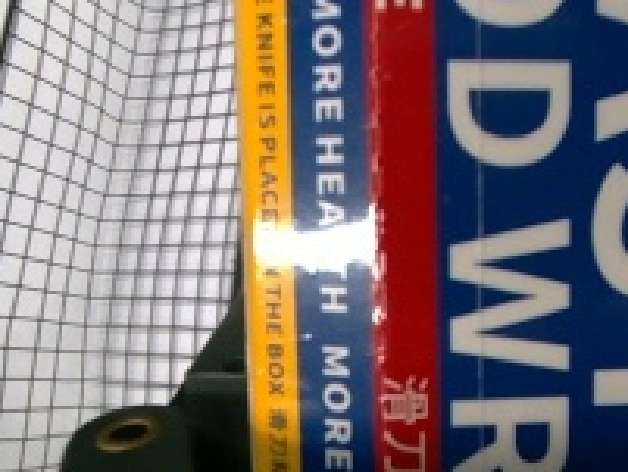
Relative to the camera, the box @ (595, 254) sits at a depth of 6.1 cm.
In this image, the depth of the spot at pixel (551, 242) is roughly 6.2 cm.
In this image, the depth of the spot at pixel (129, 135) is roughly 37.9 cm.
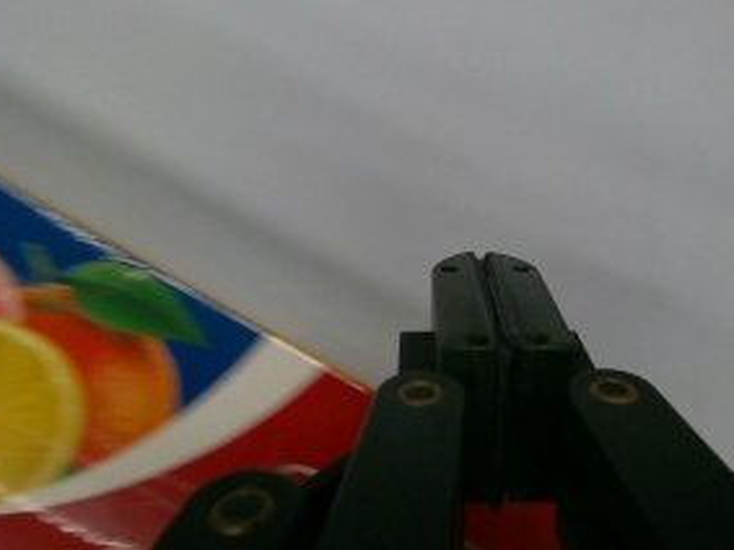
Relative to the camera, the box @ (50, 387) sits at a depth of 15.3 cm.
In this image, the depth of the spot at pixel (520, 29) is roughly 17.7 cm.
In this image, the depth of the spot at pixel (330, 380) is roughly 15.3 cm.
